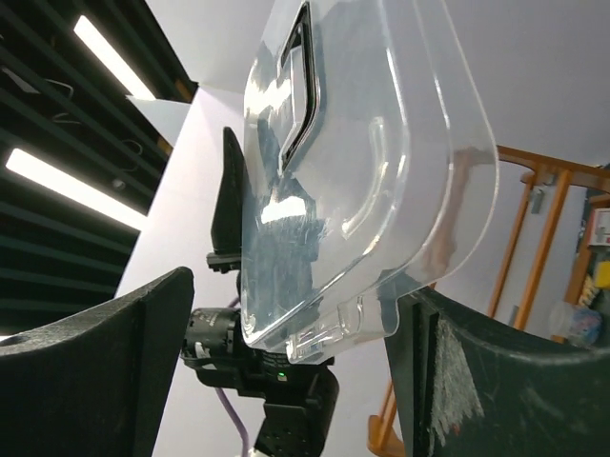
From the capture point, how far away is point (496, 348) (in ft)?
0.217

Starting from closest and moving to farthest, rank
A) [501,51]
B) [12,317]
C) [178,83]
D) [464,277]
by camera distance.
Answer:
[501,51] → [464,277] → [12,317] → [178,83]

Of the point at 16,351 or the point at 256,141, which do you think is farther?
the point at 256,141

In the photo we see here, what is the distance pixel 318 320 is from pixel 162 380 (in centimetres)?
5.3

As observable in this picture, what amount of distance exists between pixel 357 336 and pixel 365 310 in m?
0.011

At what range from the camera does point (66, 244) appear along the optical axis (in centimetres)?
233.5

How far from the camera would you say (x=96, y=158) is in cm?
231.9

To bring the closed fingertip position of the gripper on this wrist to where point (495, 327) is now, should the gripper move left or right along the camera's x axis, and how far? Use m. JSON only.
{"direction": "right", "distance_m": 0.051}

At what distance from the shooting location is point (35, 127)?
1955 mm

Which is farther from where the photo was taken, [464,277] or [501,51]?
[464,277]

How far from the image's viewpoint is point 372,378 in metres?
0.769

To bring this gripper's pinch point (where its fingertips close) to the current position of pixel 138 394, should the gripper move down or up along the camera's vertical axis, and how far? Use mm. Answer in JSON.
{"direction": "down", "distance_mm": 26}

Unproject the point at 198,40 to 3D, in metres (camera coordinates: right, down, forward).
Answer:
(-0.228, -0.409, 0.794)

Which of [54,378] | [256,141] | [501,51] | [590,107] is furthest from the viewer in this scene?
[590,107]

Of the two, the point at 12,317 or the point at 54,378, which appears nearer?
the point at 54,378

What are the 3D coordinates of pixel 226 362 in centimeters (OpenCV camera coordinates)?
(-6.8, 11.2, 32.2)

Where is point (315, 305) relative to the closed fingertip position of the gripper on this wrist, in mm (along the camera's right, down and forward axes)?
(11, 7, -26)

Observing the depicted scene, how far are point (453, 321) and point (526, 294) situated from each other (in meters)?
0.522

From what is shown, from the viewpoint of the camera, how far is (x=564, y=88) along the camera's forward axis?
618 mm

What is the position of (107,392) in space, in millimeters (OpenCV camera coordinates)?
(-43, 35, 81)

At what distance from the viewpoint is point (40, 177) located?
1.878 meters

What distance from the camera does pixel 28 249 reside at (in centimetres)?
211.0

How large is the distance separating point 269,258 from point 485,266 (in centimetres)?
73.3

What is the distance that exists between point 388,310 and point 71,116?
2.498m

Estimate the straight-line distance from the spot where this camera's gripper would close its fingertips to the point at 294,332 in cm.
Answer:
2.3

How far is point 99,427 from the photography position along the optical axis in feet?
0.255

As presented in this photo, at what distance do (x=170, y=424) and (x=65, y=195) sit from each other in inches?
68.52
